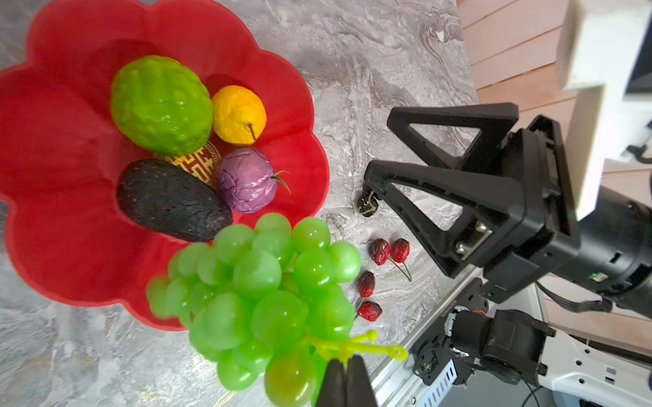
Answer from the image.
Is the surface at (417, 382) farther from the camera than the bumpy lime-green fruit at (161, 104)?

yes

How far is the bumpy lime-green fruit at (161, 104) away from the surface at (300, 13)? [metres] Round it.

about 0.22 metres

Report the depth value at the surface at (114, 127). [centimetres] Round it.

about 27 centimetres

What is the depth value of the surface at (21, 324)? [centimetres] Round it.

about 24 centimetres

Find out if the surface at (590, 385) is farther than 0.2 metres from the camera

yes

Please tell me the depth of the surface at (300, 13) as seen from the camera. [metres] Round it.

about 0.37 metres

